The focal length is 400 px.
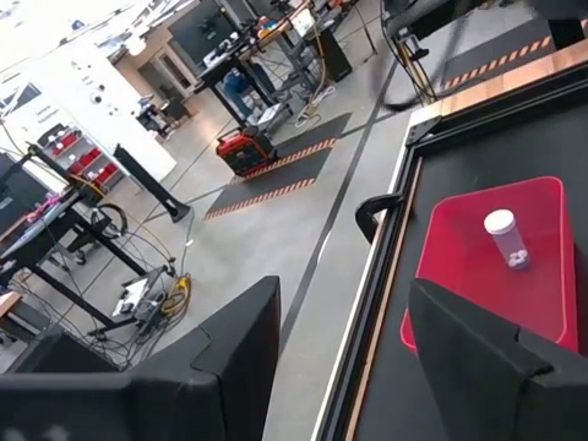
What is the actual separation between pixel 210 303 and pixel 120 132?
3057 mm

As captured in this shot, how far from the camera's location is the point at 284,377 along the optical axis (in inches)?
67.22

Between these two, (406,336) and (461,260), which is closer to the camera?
(406,336)

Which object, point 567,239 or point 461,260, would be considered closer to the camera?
point 567,239

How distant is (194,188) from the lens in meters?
4.642

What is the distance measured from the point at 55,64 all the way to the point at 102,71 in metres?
0.475

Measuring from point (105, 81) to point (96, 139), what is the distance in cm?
70.7

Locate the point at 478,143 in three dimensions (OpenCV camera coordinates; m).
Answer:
(0.277, -0.115, 0.584)

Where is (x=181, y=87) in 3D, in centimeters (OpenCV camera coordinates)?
(-147.2, -175.0, 529.1)

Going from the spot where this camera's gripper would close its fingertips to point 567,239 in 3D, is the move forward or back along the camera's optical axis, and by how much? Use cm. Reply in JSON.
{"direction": "forward", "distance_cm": 21.9}

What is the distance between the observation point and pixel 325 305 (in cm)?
188.0

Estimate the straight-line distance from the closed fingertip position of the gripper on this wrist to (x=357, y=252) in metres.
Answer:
1.943

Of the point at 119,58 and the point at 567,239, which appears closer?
the point at 567,239

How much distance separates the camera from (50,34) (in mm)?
4394

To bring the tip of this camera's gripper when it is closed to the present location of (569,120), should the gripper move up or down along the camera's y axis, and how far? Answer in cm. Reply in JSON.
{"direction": "up", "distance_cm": 15.0}

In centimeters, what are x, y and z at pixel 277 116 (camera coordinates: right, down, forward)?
(-17.3, -110.4, 425.9)

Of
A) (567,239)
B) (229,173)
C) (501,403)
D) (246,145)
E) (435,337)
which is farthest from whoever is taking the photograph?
(229,173)

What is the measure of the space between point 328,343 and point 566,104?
1378 mm

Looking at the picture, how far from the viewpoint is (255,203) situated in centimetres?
330.3

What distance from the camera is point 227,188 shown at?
4.022 m

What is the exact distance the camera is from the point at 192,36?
367.2 cm

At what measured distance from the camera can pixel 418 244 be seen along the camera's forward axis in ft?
1.672

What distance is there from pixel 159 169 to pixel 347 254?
355.5 cm

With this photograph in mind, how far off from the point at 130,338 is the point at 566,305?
2977 millimetres

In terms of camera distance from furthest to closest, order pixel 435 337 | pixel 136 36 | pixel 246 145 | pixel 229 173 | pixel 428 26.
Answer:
pixel 136 36 → pixel 229 173 → pixel 246 145 → pixel 428 26 → pixel 435 337

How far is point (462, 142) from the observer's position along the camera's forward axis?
615 mm

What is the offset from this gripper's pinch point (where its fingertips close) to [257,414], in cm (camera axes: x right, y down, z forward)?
(-2.2, 1.9, -2.9)
